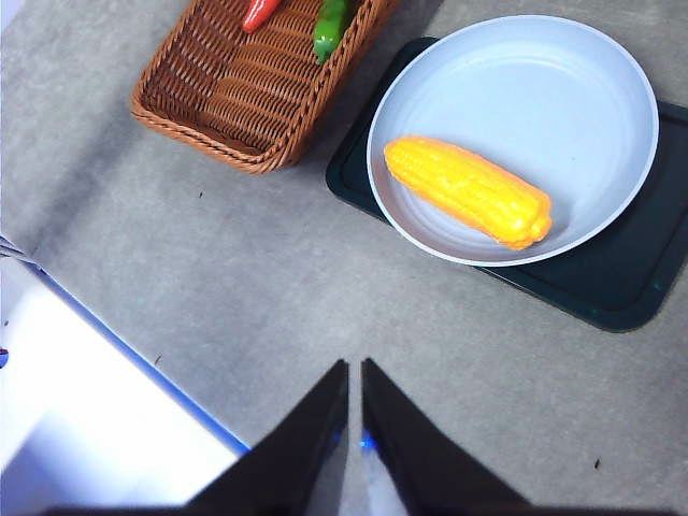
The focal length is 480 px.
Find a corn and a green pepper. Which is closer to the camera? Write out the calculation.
Corn: pixel (468, 190), depth ≈ 32.0 cm
Green pepper: pixel (331, 24), depth ≈ 41.8 cm
Comparison: 32.0 < 41.8
Closer: corn
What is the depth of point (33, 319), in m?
0.49
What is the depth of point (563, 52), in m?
0.36
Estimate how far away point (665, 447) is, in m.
0.28
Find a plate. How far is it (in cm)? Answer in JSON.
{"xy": [559, 97], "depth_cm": 36.4}
